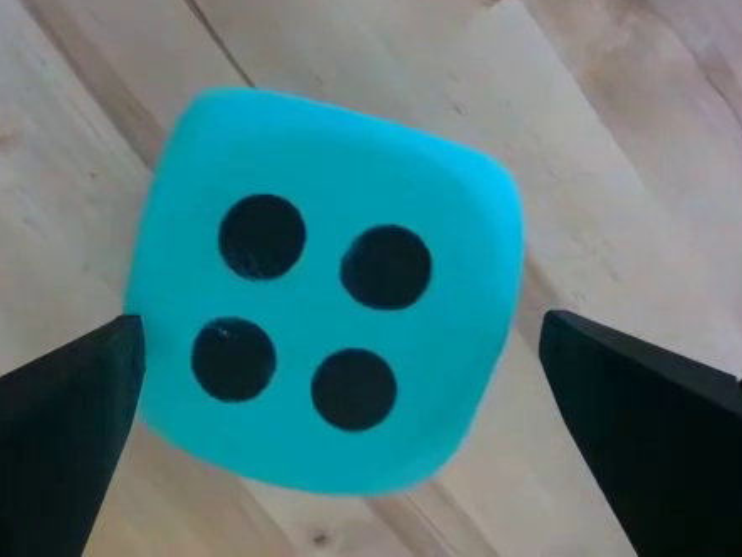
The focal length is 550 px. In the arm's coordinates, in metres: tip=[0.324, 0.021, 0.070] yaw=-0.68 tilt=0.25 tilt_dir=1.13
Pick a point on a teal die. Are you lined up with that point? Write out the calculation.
Teal die: pixel (321, 294)
Where the gripper would land: (360, 344)
Error right in the picture ~ -0.008 m
Error up in the picture ~ 0.009 m
Picture right, in the arm's axes = (cos(yaw), sin(yaw)) = (cos(-0.68), sin(-0.68)) = (0.778, -0.629)
Picture up, in the arm's axes = (-sin(yaw), cos(yaw)) = (0.629, 0.778)
Move = error right * picture right + error up * picture up = -0.008 * (0.778, -0.629) + 0.009 * (0.629, 0.778) = (-0.001, 0.012) m
New position = tip + move = (0.324, 0.021) + (-0.001, 0.012) = (0.323, 0.033) m
Length of the move = sqrt((-0.001)**2 + 0.012**2) = 0.012 m
Lined up (within 0.02 m)? 0.012 < 0.02, so yes
